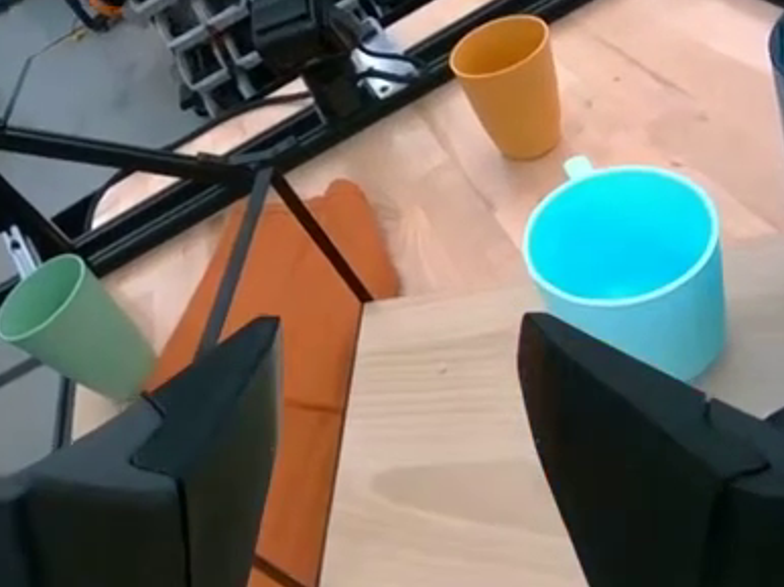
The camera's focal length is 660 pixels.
Passing an item from the spot of the matte orange plastic cup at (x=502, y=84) to the spot of the light blue mug, which image direction does it move: right or left?

right

If the robot turns its camera a little to the left, does the light blue mug move toward the middle of the view?

no

If a loop walks image rows from top to bottom, which of the light blue mug or the matte orange plastic cup does it hit last?

the light blue mug

Suppose the gripper picks items starting from the bottom of the frame and working up. Which of the matte orange plastic cup or the light blue mug does it pick first?

the light blue mug

During a left-to-right gripper sweep in the camera's view, is the matte orange plastic cup reached after or before the gripper's present spot?

after

